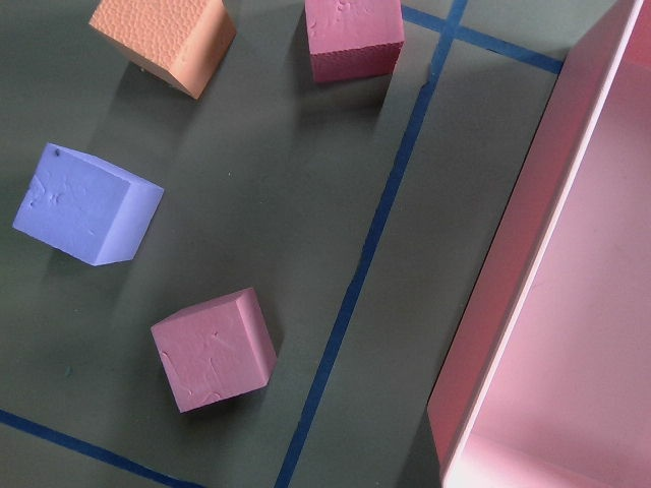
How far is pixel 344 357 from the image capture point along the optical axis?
358mm

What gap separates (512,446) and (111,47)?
1.404 feet

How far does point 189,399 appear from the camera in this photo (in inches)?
11.96

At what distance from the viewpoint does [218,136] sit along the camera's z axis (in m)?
0.35

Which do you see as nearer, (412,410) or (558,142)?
(558,142)

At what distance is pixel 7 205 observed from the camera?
0.36m

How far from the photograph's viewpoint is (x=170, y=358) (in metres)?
0.30

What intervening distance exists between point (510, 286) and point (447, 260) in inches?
3.21

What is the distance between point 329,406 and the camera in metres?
0.36

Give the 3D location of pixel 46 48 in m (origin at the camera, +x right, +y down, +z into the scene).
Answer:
(-0.213, -0.148, 0.356)

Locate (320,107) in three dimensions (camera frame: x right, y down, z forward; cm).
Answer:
(-0.4, -10.2, 35.3)

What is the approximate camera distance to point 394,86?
351 mm

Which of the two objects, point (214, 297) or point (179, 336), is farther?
point (214, 297)

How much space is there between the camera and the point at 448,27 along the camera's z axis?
349 mm

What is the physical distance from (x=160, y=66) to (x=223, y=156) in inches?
3.11

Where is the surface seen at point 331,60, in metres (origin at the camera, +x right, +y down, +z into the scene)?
(0.003, -0.120, 0.311)

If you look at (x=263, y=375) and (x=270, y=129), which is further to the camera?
(x=270, y=129)

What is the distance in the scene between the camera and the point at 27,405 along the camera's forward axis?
36.5 cm

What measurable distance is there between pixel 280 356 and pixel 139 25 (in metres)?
0.25

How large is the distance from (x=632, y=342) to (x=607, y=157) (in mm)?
139

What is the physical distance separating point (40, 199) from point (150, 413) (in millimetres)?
177
